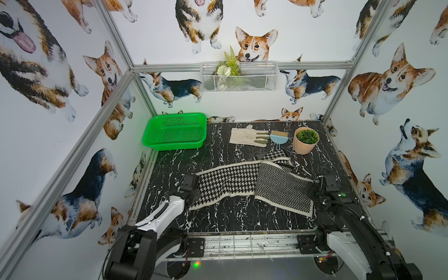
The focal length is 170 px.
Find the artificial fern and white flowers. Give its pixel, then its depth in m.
(229, 68), 0.833 m
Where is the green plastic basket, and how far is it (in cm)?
(162, 131), 118.5 cm
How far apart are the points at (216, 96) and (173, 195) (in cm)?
69.6
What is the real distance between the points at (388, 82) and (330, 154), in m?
0.47
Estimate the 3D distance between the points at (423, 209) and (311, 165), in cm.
46.7
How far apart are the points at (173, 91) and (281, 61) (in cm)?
66.1
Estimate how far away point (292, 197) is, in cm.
88.9
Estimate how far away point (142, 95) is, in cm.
104.7
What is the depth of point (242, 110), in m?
1.22
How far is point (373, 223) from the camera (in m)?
0.86
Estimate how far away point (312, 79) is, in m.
1.04
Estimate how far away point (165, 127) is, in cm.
120.8
